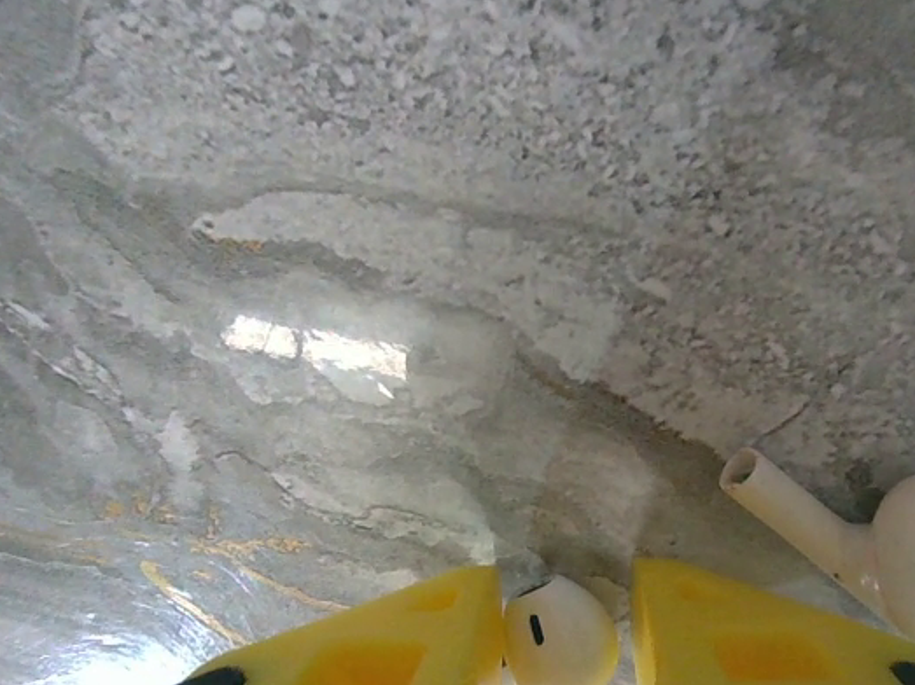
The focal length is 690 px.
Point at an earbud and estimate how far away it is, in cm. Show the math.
Location: (560, 633)
Opposite edges: (504, 643), (618, 646)
Span in the image = √((618 - 504)² + (646 - 643)²) = 114 px
True span ≈ 1.5 cm
Depth = focal length × true span / span in the image = 690 × 1.5 / 114 = 9.1 cm
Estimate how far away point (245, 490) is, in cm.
9.5
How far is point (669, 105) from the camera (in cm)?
6.5
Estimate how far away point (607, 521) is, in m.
0.089
